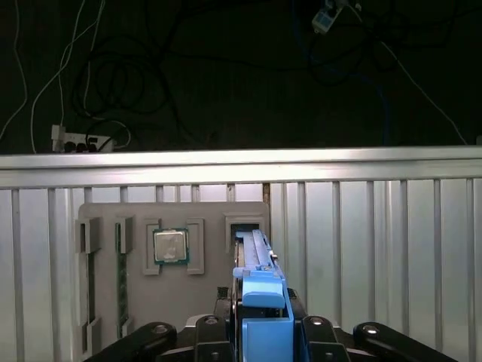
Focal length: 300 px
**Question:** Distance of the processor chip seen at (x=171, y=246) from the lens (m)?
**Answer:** Roughly 0.312 meters from the viewpoint.

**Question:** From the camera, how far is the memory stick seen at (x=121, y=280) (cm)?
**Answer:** Approximately 31.2 centimeters.

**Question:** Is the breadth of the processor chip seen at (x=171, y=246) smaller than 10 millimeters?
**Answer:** no

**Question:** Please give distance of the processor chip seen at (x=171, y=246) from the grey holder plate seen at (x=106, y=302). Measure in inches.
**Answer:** approx 3.8 inches

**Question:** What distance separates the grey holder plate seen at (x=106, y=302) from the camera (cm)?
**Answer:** It's 32.1 centimeters away.

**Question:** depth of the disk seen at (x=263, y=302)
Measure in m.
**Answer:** The camera is 0.121 meters from the disk seen at (x=263, y=302).

